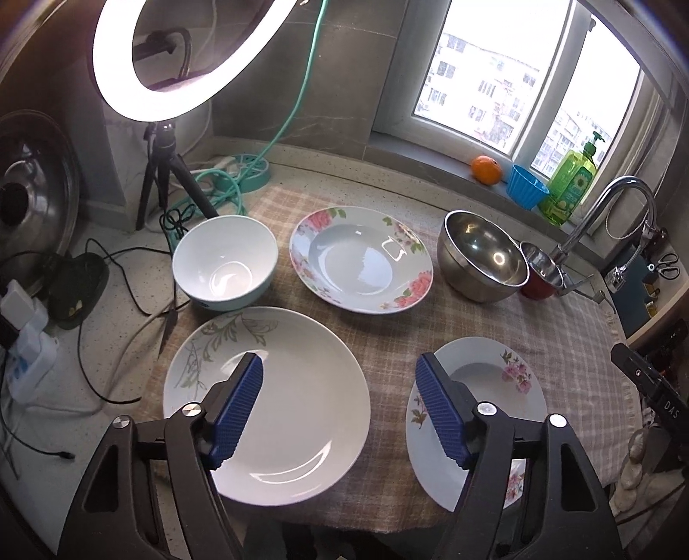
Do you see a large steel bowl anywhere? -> Yep
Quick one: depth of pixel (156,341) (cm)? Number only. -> 25.7
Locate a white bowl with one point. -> (224,263)
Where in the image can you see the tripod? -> (165,147)
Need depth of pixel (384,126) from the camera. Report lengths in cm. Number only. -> 54.4
